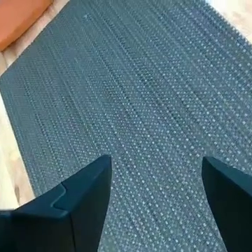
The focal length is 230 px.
Please report the distance between the fingertips and the placemat at pixel (144, 105). Report lengths in centimetres.
Answer:
19
